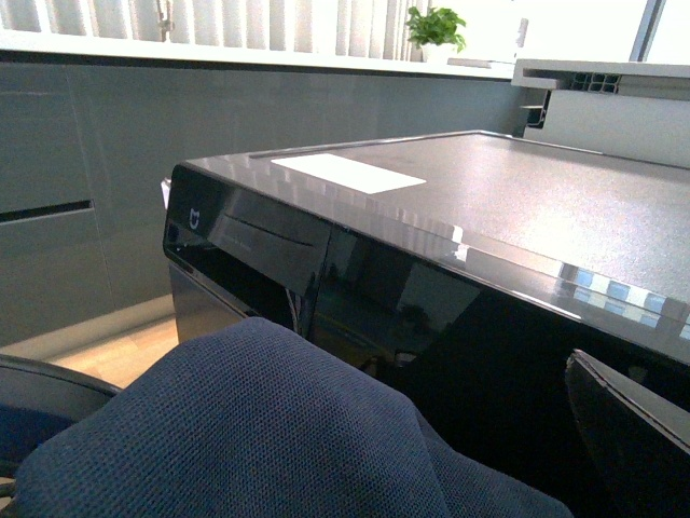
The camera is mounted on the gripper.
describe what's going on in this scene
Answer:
a dark blue piece of fabric is in front of an open microwave with a dark interior. grey panels are behind it, with a potted plant and pale curtain-like folds up near the top. a bit of light wood-toned floor shows at the left.
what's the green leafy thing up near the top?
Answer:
it's a small plant in a white pot.
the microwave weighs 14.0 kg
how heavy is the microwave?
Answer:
14.0 kg
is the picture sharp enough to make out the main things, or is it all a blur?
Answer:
it's fairly clear, so the main things are easy to make out.
Give me the depth of the clothes at (238, 433).
Answer:
8.5 centimetres
